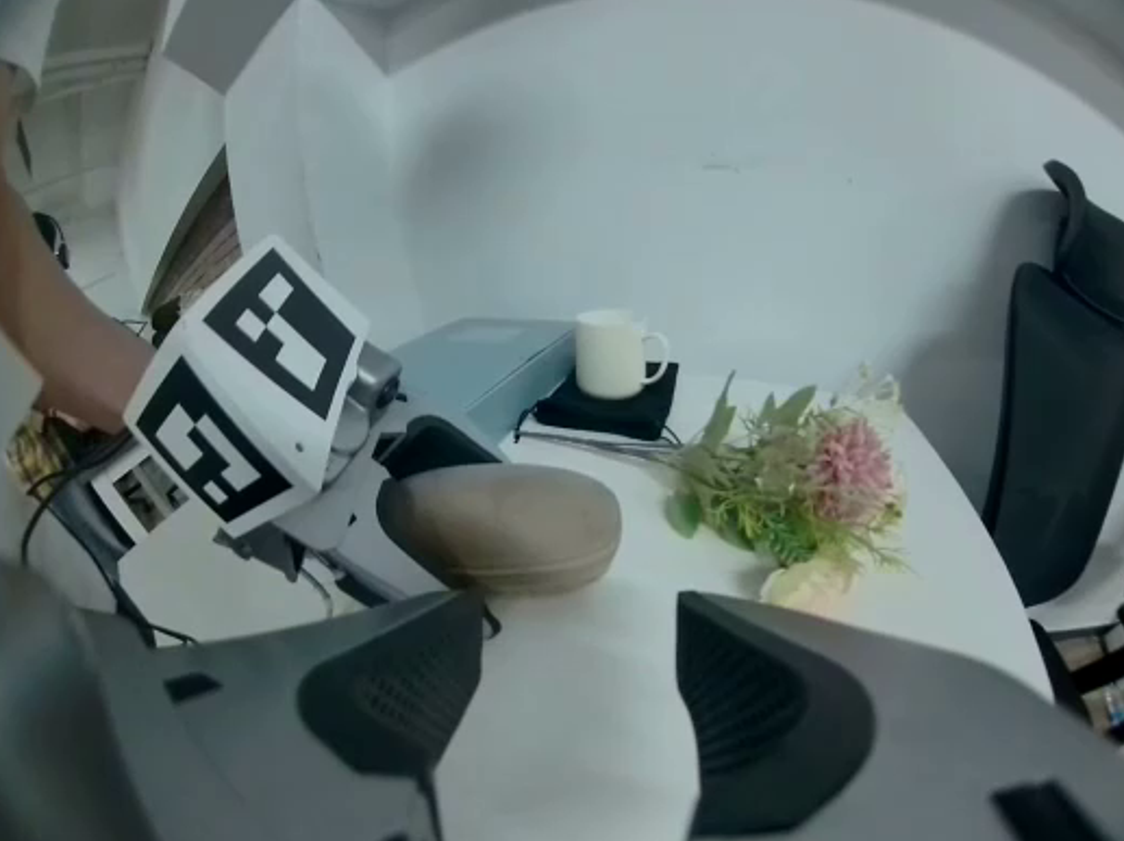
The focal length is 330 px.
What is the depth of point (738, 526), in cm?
20.0
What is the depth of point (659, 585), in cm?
19.4
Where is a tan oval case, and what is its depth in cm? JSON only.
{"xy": [505, 524], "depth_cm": 16.3}
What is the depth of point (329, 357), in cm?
11.3
